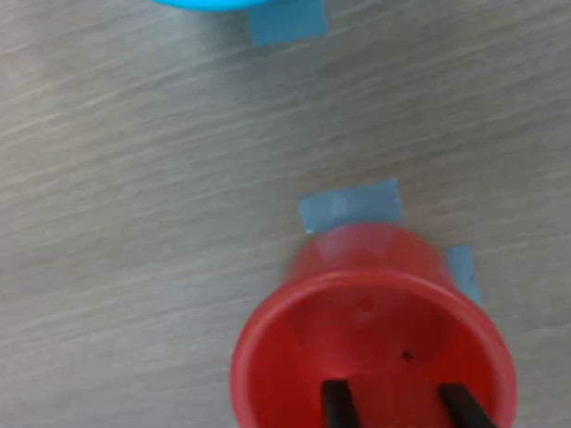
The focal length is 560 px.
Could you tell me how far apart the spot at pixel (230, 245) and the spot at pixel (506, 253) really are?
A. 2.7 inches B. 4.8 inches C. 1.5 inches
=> B. 4.8 inches
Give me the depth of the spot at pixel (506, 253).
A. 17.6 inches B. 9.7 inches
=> B. 9.7 inches
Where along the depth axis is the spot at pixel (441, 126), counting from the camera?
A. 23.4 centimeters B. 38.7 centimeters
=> A. 23.4 centimeters
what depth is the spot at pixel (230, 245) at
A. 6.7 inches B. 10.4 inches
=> B. 10.4 inches
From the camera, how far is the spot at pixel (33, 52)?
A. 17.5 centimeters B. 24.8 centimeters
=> B. 24.8 centimeters
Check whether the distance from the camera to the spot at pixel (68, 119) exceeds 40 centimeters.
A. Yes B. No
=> B. No
